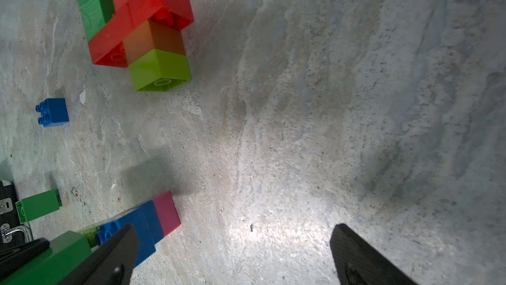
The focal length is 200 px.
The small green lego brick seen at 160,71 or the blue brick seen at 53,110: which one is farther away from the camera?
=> blue brick
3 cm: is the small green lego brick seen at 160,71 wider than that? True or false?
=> True.
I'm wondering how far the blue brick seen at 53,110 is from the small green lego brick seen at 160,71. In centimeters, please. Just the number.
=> 22.7
